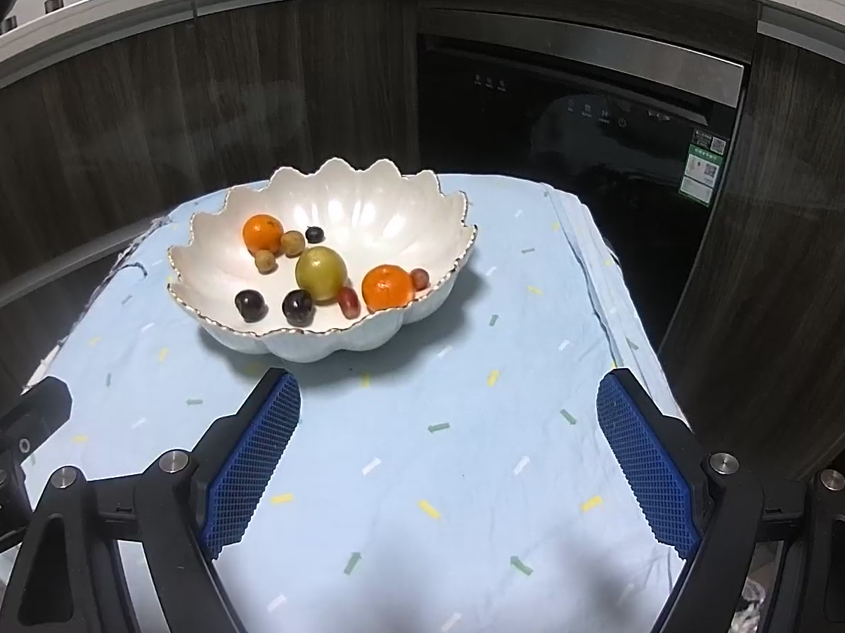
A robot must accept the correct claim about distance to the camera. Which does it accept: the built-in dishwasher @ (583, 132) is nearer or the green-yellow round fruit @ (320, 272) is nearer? the green-yellow round fruit is nearer
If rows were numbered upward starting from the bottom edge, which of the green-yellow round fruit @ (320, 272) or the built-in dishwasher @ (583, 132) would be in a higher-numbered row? the built-in dishwasher
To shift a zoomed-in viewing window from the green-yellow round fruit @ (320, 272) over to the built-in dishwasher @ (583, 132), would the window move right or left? right
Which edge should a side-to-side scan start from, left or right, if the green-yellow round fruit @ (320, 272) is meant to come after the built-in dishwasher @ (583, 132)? right
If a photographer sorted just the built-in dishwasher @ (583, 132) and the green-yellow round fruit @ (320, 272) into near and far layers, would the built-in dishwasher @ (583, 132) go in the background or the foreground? the background
